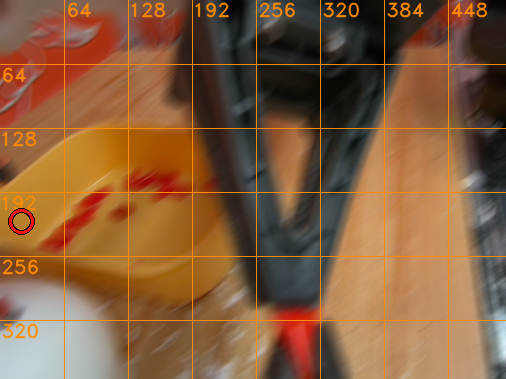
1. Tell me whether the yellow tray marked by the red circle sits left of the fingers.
Yes
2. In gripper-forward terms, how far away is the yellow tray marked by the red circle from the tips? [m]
Roughly 0.21 m
